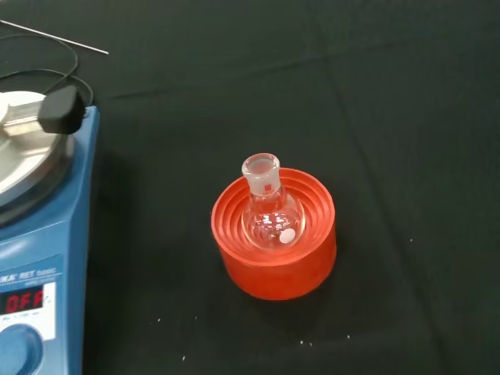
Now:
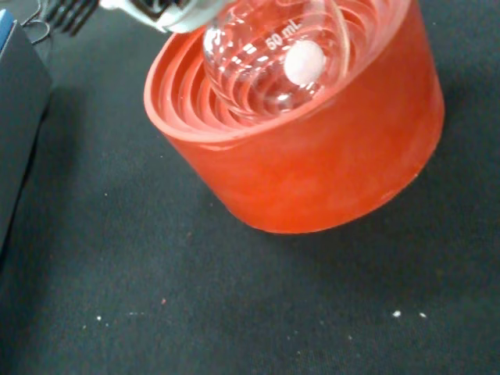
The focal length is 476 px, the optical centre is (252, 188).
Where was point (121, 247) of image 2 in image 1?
[170, 284]
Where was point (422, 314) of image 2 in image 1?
[310, 344]
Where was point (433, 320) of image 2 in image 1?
[314, 348]
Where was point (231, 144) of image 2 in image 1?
[253, 266]
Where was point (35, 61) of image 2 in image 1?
[104, 139]
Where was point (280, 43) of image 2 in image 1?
[278, 223]
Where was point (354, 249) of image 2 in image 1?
[289, 312]
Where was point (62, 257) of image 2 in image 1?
[132, 282]
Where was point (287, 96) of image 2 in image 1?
[276, 245]
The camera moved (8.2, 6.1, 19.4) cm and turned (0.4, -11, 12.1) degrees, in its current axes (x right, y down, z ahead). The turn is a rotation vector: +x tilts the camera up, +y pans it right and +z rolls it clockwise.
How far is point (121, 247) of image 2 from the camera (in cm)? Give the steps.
Same point in image 1: (170, 284)
Lens distortion: small
With the camera's turn undone = (170, 284) rotated by (-0.4, 11, -12.1) degrees = (283, 292)
Disparity in x = 283 − 121 = 162 px
Pixels from centre = 283 − 252 = 31 px
Depth = (focal length × move right − pixels from centre × move ahead) / disparity = (476 × 8.2 − 31 × 19.4) / 162 = (3903.2 − 601.4) / 162 = 3301.8 / 162 = 20.4 cm
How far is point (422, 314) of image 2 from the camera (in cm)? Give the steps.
Same point in image 1: (310, 344)
Lens distortion: small
With the camera's turn undone = (310, 344) rotated by (-0.4, 11, -12.1) degrees = (440, 329)
Disparity in x = 440 − 422 = 18 px
Pixels from centre = 440 − 252 = 188 px
Depth = (focal length × move right − pixels from centre × move ahead) / disparity = (476 × 8.2 − 188 × 19.4) / 18 = (3903.2 − 3647.2) / 18 = 256 / 18 = 14.2 cm
